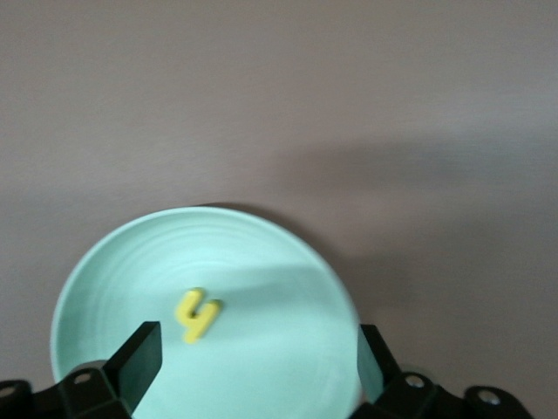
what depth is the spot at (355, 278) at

9.1 inches.

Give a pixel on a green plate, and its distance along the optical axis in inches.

(113, 262), 8.7 inches

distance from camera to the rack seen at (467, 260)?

This image doesn't seem to have a rack in it.

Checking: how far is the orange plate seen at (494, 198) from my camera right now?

I can't find the orange plate in this picture.

